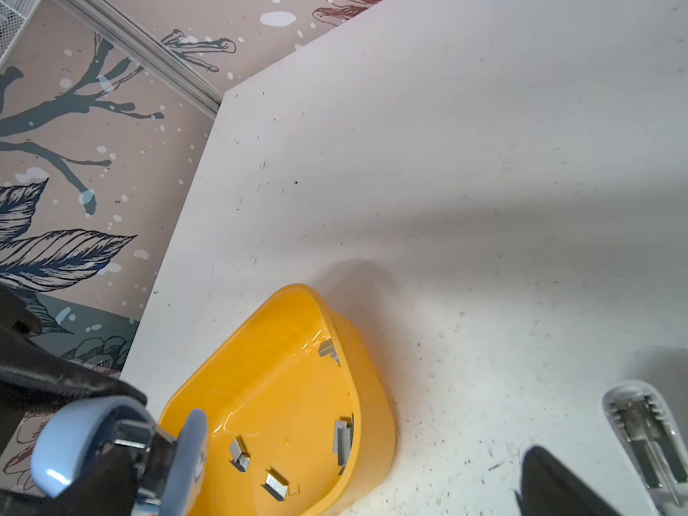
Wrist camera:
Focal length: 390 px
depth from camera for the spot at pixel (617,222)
It's about 25.7 cm away.
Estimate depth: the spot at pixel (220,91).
The spot at pixel (220,91) sits about 81.6 cm away.
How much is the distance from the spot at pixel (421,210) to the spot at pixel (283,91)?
Roughly 37.7 cm in a straight line.
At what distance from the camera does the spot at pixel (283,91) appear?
I'd say 62.2 cm.
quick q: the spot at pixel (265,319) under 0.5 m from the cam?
Yes.
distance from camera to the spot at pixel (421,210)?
36.1 cm from the camera.
